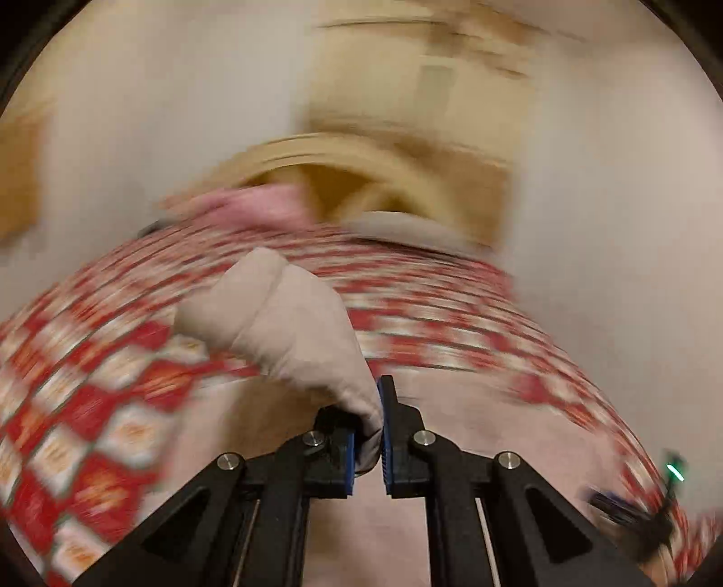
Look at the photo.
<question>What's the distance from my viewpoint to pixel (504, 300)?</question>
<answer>Around 1092 millimetres</answer>
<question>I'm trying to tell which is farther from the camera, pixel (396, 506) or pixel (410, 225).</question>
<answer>Pixel (410, 225)</answer>
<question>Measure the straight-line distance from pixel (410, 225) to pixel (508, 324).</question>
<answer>Around 764 millimetres</answer>
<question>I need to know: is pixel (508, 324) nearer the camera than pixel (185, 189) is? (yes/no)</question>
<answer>Yes</answer>
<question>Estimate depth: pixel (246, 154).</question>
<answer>Around 1406 millimetres</answer>
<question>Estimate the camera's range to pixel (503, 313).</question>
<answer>Around 933 millimetres</answer>
